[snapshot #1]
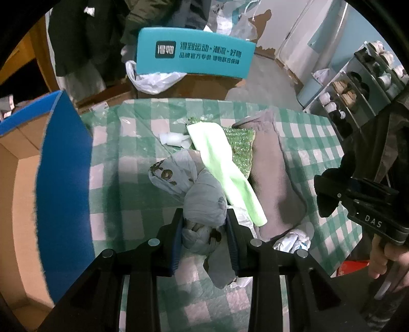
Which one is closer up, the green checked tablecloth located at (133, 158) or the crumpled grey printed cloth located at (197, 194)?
The crumpled grey printed cloth
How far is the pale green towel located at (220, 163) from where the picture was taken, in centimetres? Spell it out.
Twenty centimetres
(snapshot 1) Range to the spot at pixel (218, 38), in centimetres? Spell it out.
Thirty-one centimetres
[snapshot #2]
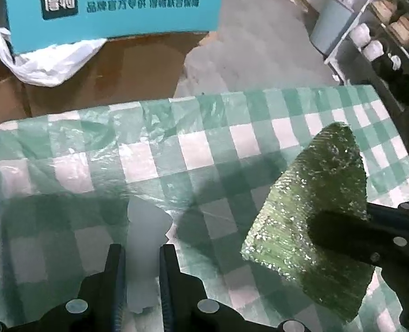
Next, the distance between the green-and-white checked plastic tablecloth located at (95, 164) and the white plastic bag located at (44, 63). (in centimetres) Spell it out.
Twenty-two centimetres
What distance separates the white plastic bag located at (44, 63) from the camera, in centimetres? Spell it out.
Thirty-three centimetres
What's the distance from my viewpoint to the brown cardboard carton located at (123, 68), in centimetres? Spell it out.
Forty-seven centimetres
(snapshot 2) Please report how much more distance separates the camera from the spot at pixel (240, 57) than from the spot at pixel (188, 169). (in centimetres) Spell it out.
Sixty-nine centimetres
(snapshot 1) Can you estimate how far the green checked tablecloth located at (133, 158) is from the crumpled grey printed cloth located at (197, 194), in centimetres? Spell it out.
Thirteen centimetres
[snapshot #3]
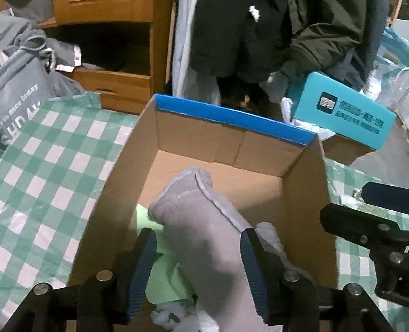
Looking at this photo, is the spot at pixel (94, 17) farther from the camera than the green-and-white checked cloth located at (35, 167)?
Yes
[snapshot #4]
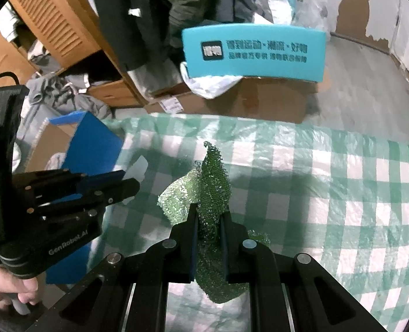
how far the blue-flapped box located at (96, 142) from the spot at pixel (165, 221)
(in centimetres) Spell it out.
Eighteen centimetres
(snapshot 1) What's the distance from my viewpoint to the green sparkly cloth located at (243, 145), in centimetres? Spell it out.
Twenty-one centimetres
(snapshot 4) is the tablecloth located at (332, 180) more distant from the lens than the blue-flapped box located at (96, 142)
No
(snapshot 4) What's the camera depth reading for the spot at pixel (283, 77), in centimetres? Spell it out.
Thirty-seven centimetres
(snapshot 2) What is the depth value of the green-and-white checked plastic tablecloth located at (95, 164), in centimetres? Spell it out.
Twenty-three centimetres
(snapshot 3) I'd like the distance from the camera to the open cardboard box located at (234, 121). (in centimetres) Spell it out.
Twenty-eight centimetres
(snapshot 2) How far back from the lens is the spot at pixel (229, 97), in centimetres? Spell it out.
Thirty centimetres
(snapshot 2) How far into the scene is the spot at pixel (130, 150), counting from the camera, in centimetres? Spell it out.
Twenty-five centimetres
